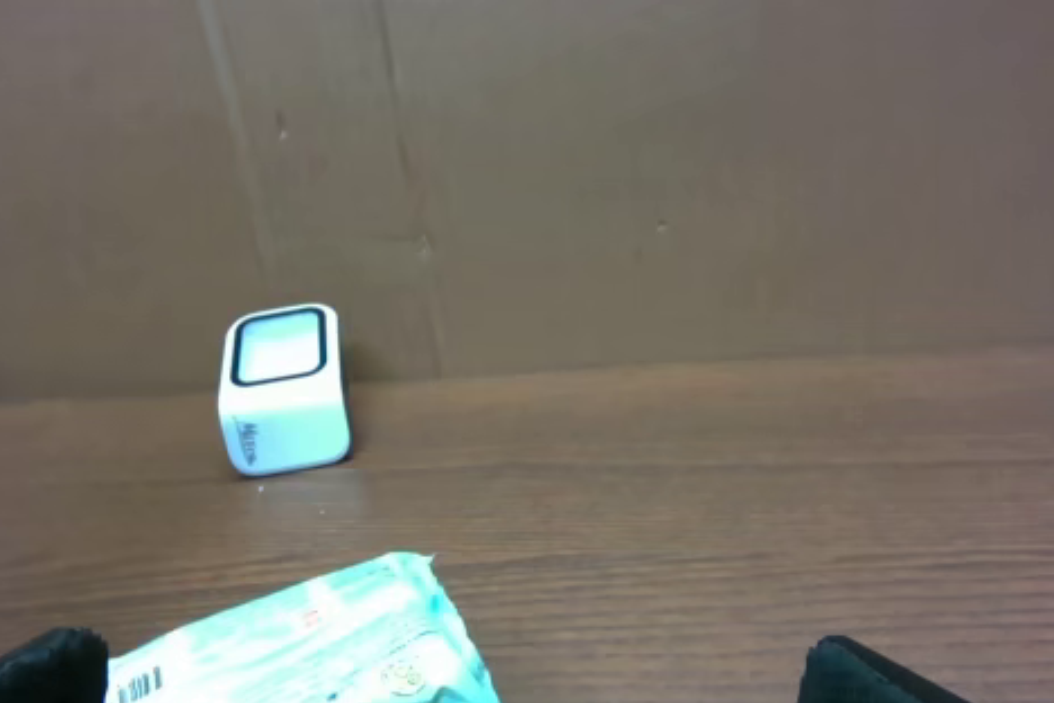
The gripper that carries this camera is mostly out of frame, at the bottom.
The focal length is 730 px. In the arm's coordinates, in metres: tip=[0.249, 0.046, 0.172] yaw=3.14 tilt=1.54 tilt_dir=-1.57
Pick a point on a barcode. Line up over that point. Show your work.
Barcode: at (143, 686)
Going straight down, the gripper lands: below the image
Gap right in the image ≈ -0.104 m
Gap up in the image ≈ 0.084 m
Image right, in the arm's axes = (cos(yaw), sin(yaw)) = (cos(3.14), sin(3.14)) = (-1.000, 0.002)
Image up, in the arm's axes = (-sin(yaw), cos(yaw)) = (-0.002, -1.000)
Move = gap right * image right + gap up * image up = -0.104 * (-1.000, 0.002) + 0.084 * (-0.002, -1.000) = (0.104, -0.084) m
Goal = tip + move = (0.249, 0.046) + (0.104, -0.084) = (0.353, -0.038) m
Distance to move = sqrt(0.104^2 + (-0.084)^2) = 0.134 m
Lined up before the move (within 0.02 m)? 0.134 >= 0.02, so no
